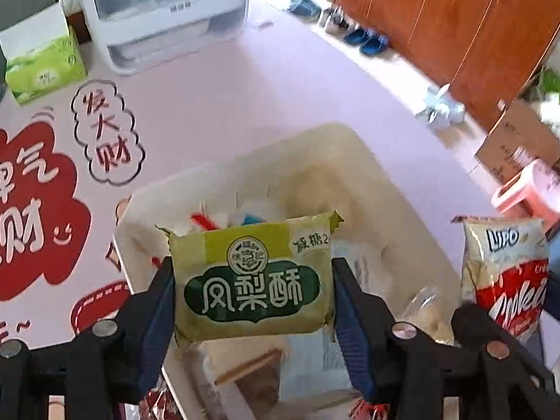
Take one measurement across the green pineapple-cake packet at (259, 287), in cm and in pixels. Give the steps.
Real size ≈ 3.6 cm
Endpoints: (252, 224), (265, 334)
Size in pixels = √((265 - 252)² + (334 - 224)²) = 111 px
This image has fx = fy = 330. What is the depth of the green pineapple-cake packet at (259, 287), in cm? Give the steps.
Depth = focal length × real size / size in pixels = 330 × 3.6 / 111 = 10.7 cm
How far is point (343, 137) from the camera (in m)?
0.326
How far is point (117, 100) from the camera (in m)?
0.456
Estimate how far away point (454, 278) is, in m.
0.237
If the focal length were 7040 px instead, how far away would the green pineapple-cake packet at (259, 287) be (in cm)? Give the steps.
Depth = focal length × real size / size in pixels = 7040 × 3.6 / 111 = 228.3 cm
